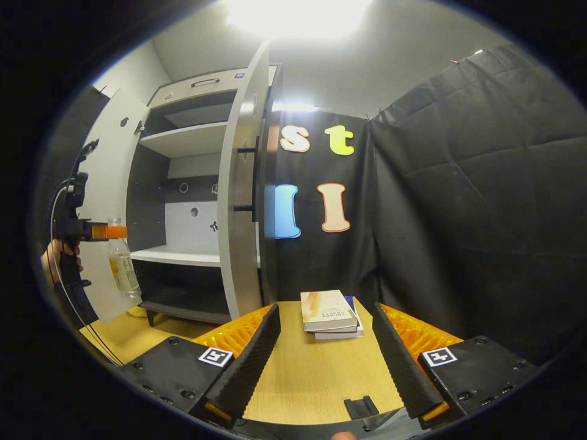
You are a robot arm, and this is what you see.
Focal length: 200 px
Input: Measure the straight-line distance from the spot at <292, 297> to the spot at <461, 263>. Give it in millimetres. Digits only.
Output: 838
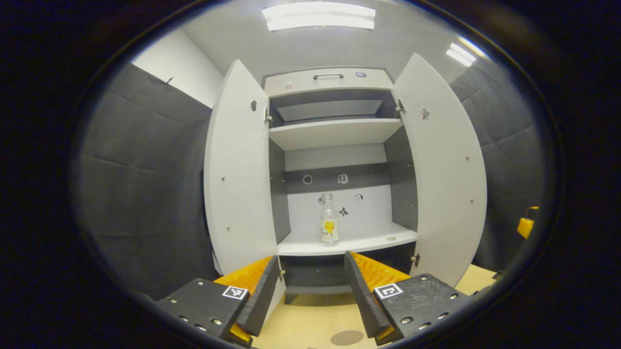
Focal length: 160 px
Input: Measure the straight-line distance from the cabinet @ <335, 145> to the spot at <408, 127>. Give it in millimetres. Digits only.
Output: 383
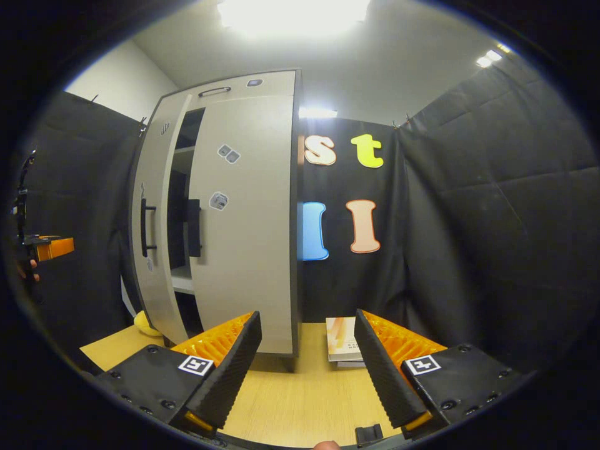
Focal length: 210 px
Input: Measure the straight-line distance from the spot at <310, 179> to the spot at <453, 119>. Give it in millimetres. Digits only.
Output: 816
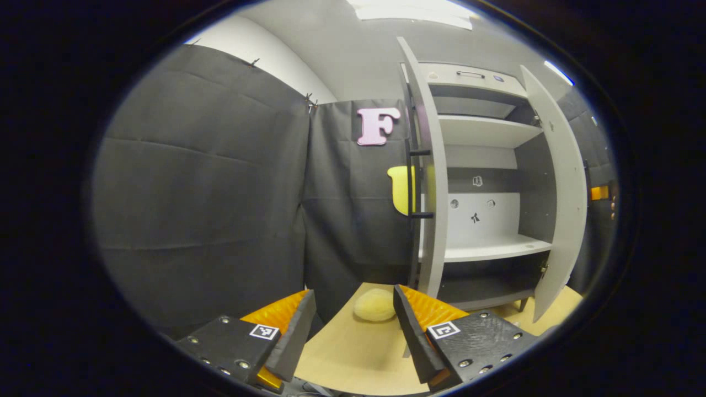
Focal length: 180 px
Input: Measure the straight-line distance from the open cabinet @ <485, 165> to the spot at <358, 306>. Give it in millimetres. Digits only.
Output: 874
